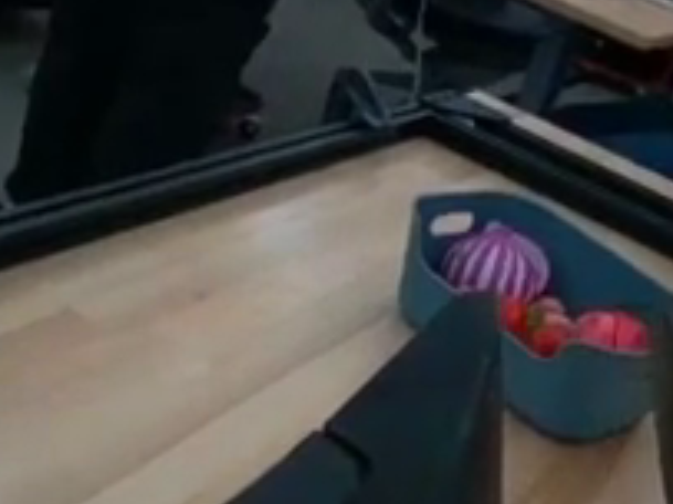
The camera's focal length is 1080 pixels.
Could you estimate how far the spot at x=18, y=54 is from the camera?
294.3 cm
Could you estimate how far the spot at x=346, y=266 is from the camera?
61.5 cm
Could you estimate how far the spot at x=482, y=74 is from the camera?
318.4 cm
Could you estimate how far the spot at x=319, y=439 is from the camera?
7.5 cm
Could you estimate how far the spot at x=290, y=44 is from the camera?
353.4 cm
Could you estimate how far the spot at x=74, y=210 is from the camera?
56.0 cm
